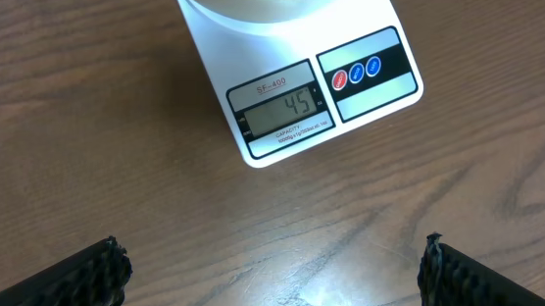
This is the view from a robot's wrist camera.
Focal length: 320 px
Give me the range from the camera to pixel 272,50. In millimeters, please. I'd estimate 234 millimeters.
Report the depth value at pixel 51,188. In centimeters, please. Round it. I'd say 24 centimeters.
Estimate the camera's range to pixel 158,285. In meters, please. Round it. Estimated at 0.24 meters.
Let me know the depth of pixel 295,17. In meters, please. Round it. 0.19 meters or so.
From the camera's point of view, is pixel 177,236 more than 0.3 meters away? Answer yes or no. no
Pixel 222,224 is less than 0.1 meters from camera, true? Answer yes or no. no
